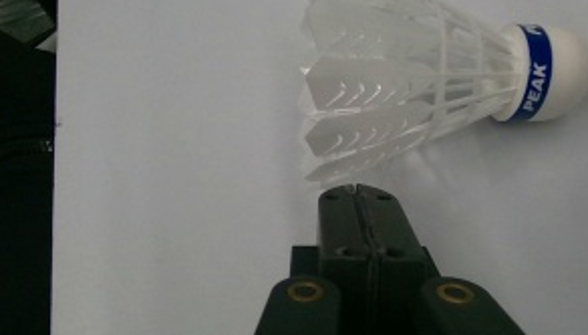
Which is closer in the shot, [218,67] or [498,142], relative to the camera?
[498,142]

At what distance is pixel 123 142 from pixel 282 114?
6.3cm

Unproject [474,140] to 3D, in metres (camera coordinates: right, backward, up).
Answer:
(0.054, -0.129, 0.008)

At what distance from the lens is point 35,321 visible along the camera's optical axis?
0.642 feet

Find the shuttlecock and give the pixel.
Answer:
(417,77)

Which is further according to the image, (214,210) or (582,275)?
(214,210)

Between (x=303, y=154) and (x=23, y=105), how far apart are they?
0.586 ft

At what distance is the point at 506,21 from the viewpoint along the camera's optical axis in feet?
0.462

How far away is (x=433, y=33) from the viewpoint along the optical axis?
102 mm

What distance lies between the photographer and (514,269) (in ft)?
0.371

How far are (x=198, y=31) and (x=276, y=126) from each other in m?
0.056

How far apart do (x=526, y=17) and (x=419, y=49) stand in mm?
65

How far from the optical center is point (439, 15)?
104 millimetres

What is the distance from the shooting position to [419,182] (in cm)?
12.9

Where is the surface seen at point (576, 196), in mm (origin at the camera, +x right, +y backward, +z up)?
(77, -116, -8)

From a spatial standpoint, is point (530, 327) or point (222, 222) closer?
point (530, 327)

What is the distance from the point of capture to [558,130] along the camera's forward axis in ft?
0.407

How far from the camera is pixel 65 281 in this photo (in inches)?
6.05
